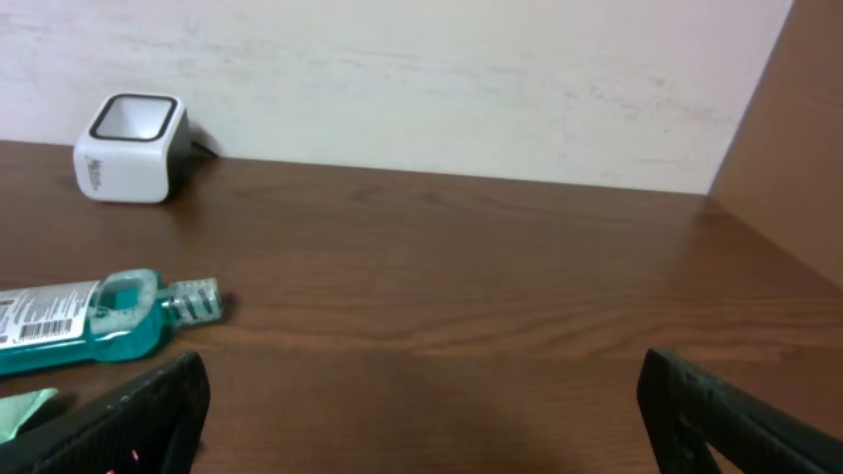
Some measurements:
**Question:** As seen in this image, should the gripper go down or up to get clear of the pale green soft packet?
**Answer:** Up

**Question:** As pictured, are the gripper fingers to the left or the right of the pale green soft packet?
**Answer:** Right

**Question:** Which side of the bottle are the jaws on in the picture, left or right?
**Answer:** Right

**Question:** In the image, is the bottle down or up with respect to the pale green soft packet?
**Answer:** Up

